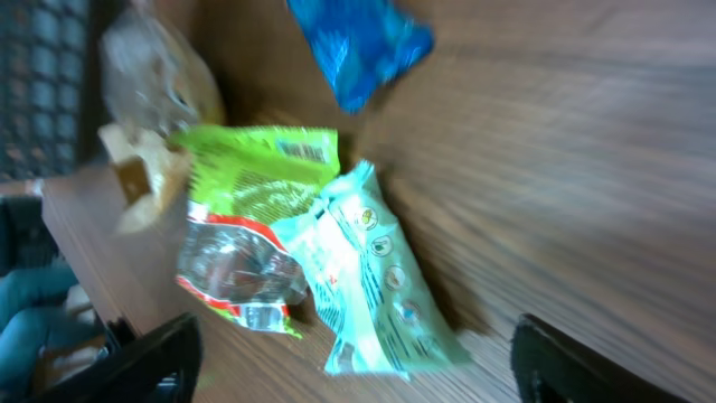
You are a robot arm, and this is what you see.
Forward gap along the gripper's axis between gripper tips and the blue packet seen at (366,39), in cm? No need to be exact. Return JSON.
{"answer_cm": 14}
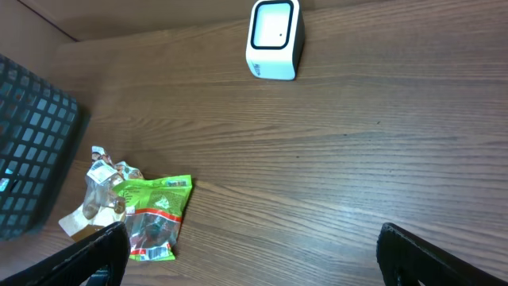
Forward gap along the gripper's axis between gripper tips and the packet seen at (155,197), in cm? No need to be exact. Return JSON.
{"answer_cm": 31}
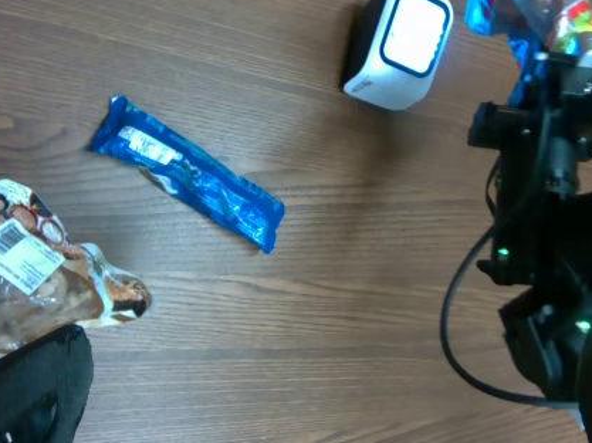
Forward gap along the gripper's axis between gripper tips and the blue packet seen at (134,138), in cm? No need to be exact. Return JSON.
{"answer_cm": 31}
